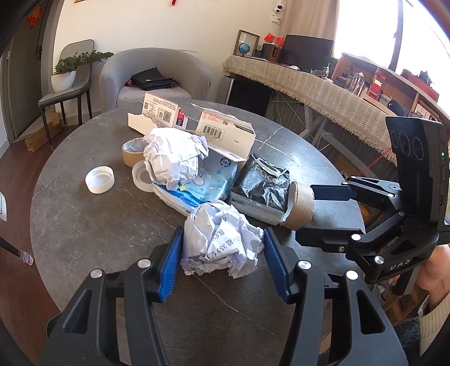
> Can you estimate how wide the crumpled printed paper ball actually is?
A: 18 mm
B: 84 mm
C: 50 mm
D: 30 mm
C
> What's the distance from my viewpoint to the crumpled printed paper ball?
A: 181 mm
B: 92 mm
B
> Not the pixel distance, the real one: how far is the white lid at [100, 179] from the cloth-covered counter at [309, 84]?
A: 628 mm
B: 391 mm
C: 1011 mm
C
> Straight-line distance, the blue-white wrapper at [202, 180] to the round dark stone table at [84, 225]?
A: 115 mm
B: 66 mm
A
